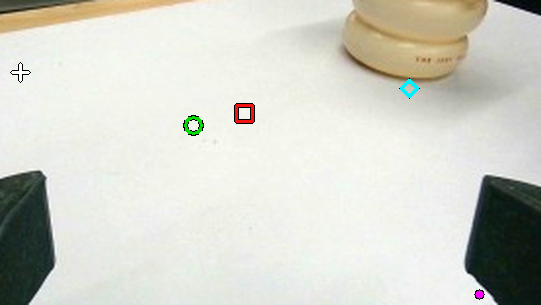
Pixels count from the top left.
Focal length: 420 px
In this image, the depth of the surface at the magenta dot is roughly 202 mm.
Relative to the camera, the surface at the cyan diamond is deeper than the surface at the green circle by 83 mm.
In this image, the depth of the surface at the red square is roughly 290 mm.
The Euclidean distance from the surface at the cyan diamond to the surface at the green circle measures 182 mm.
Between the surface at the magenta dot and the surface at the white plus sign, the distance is 315 mm.
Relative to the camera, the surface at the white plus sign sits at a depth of 289 mm.
